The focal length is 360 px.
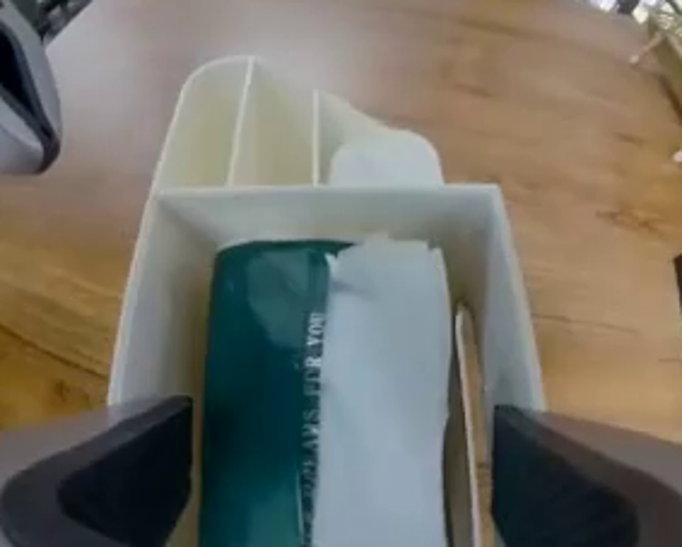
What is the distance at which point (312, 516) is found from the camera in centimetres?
9.1

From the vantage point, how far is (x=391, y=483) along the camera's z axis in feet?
0.305

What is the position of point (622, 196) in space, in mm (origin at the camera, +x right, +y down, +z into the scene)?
(222, -56, 238)

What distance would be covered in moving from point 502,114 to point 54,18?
2.347 metres

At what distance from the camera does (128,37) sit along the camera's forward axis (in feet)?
1.031

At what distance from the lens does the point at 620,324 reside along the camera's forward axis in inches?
8.09

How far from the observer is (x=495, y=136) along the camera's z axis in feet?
0.847

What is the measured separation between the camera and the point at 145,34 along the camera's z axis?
0.314m

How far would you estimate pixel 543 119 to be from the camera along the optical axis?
0.265 meters

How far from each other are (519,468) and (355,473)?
0.141 feet

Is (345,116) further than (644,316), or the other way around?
(644,316)

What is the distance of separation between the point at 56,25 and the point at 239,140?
2.242 meters

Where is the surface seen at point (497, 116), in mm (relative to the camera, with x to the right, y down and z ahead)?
(129, -126, 265)

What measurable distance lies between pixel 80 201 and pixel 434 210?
26.4 centimetres

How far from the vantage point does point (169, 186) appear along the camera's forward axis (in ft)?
0.398

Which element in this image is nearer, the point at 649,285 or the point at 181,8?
the point at 649,285

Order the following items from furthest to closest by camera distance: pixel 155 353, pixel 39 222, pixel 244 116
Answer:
pixel 39 222 → pixel 244 116 → pixel 155 353
